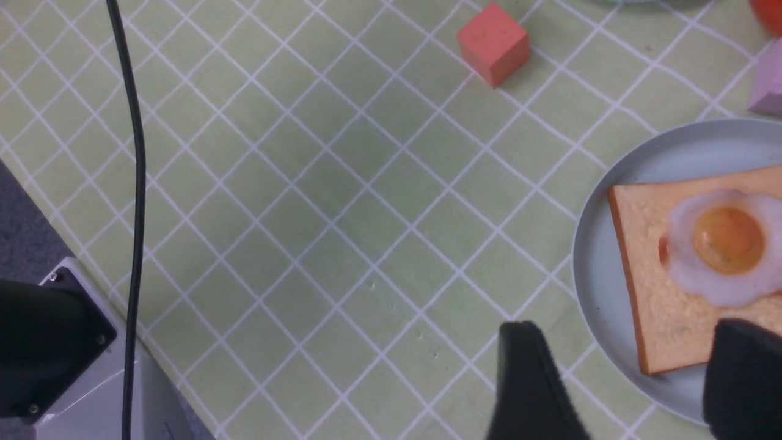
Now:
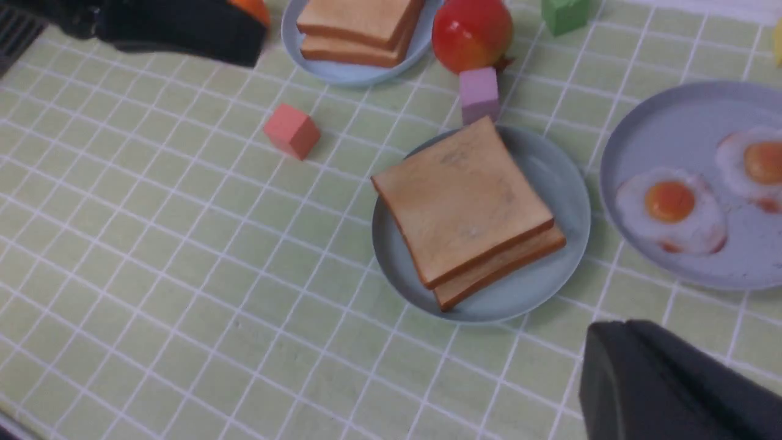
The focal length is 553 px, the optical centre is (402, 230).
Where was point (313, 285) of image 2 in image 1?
[473, 269]
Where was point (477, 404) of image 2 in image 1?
out of view
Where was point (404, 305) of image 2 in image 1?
[590, 344]
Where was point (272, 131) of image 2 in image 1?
[470, 42]
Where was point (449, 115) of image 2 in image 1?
[730, 85]
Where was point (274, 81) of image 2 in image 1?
out of view
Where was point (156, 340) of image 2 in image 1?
[271, 269]
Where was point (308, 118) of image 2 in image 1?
[524, 38]
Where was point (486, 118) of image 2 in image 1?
out of view
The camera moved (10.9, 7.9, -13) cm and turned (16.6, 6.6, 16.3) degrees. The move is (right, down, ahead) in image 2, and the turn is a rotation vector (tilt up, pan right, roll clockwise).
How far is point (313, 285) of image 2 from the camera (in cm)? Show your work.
Same point in image 1: (473, 269)
Lens distortion: small
With the camera's turn undone = (473, 269) rotated by (-16.6, -6.6, -16.3) degrees = (444, 421)
Disparity in y = 421 − 285 = 136 px
Pixels from centre = 421 − 230 = 191 px
Depth = (focal length × move down − pixels from centre × move ahead) ÷ disparity = (553 × 7.9 − 191 × (-13)) ÷ 136 = (4368.7 − (-2483)) ÷ 136 = 6851.7 ÷ 136 = 50.4 cm
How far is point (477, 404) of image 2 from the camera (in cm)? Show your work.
Same point in image 1: out of view, so can't triangulate
Estimated depth ≈ 42.7 cm
